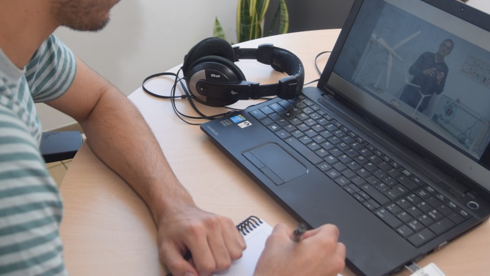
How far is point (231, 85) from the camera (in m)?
1.117
